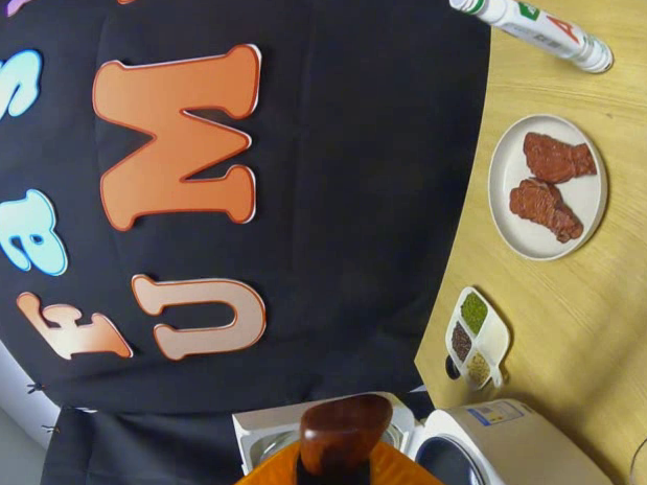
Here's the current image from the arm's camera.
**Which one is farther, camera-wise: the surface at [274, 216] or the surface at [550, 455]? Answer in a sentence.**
Measured from the camera, the farther of the surface at [274, 216] and the surface at [550, 455] is the surface at [274, 216].

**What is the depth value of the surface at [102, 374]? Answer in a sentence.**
In this image, the depth of the surface at [102, 374] is roughly 81.2 cm.

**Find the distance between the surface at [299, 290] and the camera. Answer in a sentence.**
From the viewpoint of this photo, the surface at [299, 290] is 75.3 cm away.

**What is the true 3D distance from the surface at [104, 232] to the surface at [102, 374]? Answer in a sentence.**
The straight-line distance between the surface at [104, 232] and the surface at [102, 374] is 58.3 cm.

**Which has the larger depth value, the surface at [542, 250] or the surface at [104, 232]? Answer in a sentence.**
Seen from the camera, of the surface at [542, 250] and the surface at [104, 232] the further one is the surface at [104, 232].

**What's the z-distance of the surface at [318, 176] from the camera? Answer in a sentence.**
The camera is separated from the surface at [318, 176] by 61.8 cm.

